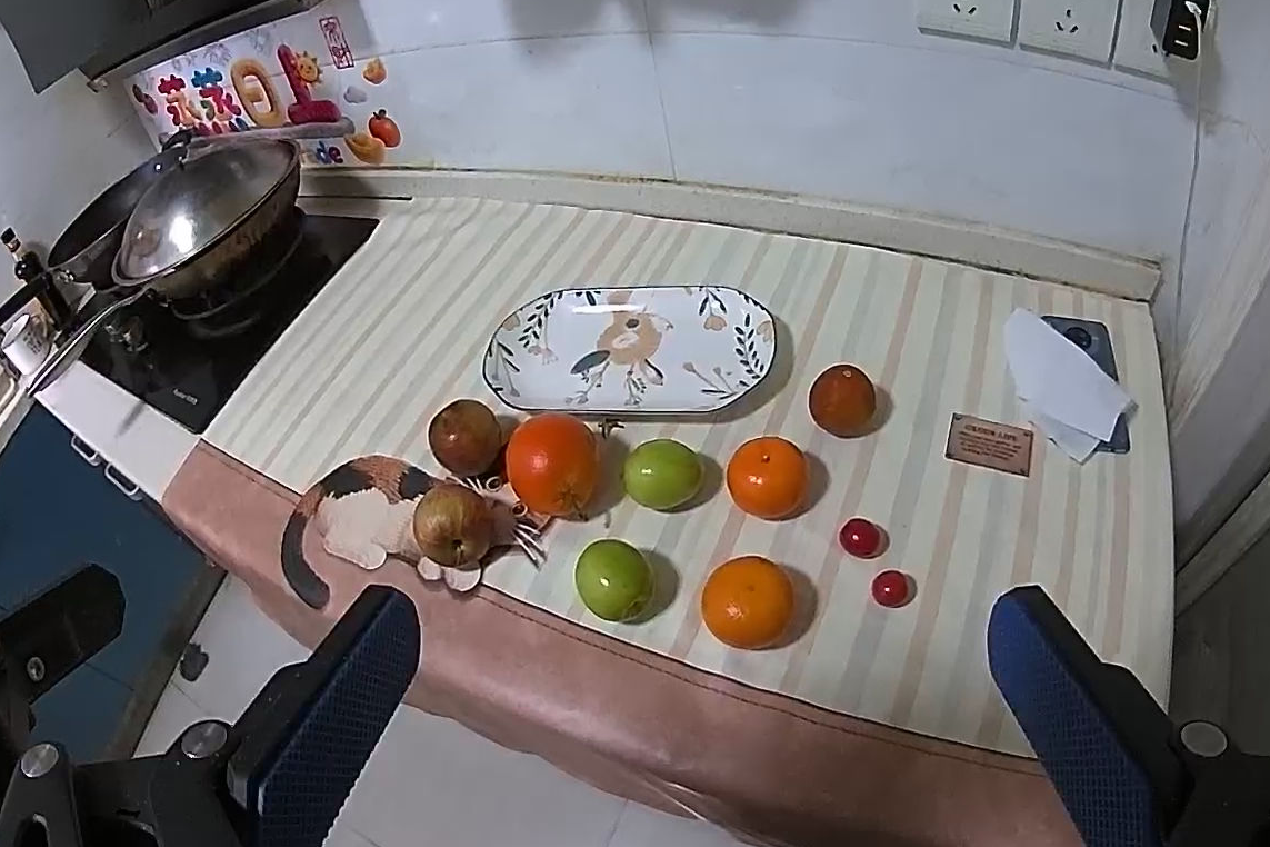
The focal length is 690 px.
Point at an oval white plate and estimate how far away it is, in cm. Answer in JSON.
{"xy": [581, 349], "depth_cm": 65.6}
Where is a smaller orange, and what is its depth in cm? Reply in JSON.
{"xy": [748, 595], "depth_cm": 43.8}
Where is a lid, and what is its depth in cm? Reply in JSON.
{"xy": [217, 189], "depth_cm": 69.1}
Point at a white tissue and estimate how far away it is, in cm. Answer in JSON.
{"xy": [1069, 395], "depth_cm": 52.7}
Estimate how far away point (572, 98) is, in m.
0.715
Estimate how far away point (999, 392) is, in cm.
57.4
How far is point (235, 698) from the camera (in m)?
1.196
